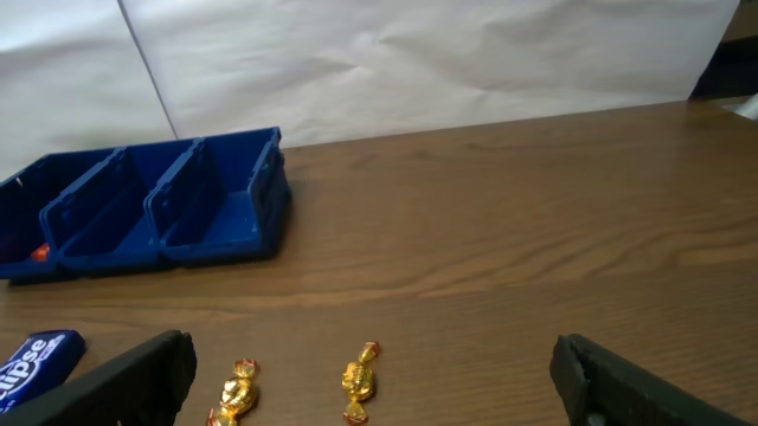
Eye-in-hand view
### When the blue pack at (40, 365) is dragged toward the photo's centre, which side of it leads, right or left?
Right

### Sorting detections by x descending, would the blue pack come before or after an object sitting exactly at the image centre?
After

